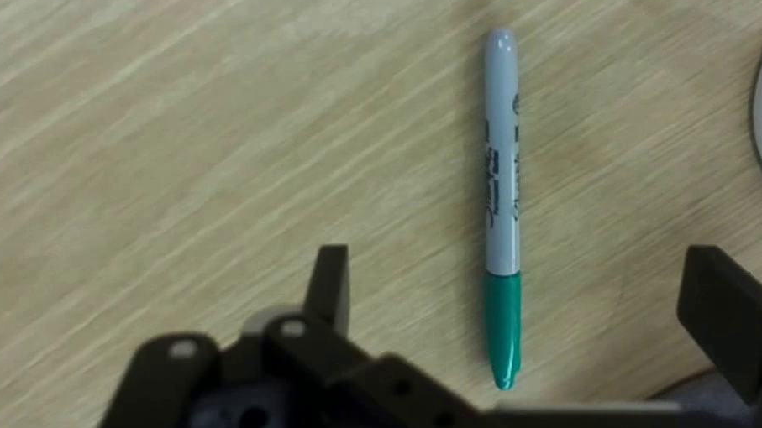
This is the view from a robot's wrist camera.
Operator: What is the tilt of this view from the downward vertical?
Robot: Approximately 20 degrees
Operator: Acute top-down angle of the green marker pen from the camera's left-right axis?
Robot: Approximately 86 degrees
